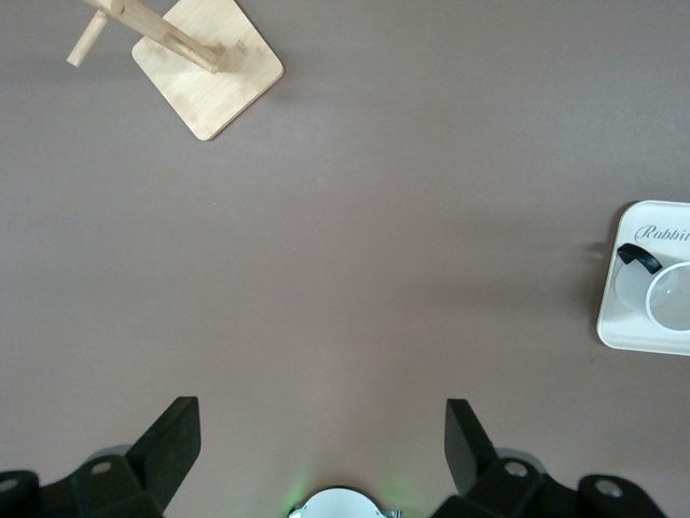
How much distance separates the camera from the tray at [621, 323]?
616 mm.
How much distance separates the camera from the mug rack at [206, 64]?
530 mm.
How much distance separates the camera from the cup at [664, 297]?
605 mm.
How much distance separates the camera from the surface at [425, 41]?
562 mm.
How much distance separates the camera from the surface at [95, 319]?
694 mm.
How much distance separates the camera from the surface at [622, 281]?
601 mm.
